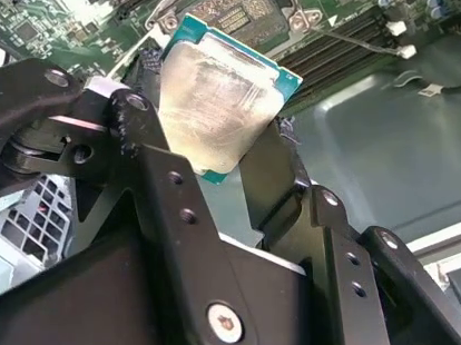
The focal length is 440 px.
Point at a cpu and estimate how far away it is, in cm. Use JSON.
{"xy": [222, 98], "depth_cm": 14.4}
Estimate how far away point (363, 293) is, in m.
0.085
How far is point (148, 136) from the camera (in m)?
0.101
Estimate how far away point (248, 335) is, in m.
0.062
